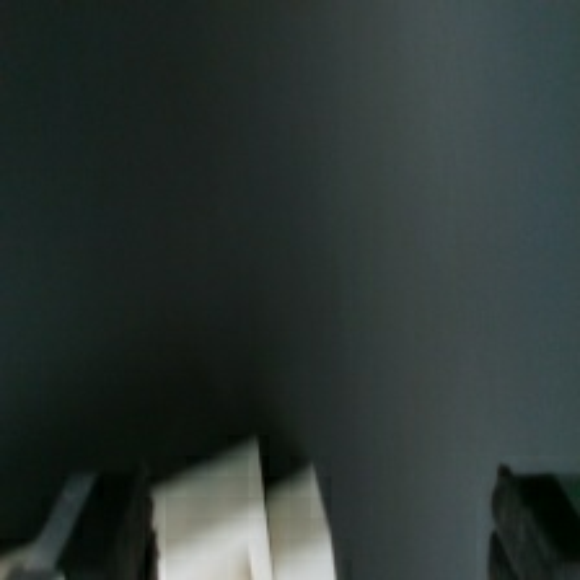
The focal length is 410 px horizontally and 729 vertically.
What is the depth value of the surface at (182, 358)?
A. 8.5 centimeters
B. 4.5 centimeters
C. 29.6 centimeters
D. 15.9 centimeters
D
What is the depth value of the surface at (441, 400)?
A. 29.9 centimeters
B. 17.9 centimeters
B
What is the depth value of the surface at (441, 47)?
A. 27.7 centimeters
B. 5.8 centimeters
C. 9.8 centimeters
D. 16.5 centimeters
D
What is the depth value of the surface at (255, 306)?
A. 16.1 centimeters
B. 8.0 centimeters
A
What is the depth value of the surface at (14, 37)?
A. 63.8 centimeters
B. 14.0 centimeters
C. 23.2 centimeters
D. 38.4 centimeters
B
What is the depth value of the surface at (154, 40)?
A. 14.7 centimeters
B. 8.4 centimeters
A
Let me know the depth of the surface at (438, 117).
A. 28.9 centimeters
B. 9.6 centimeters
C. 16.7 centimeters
C
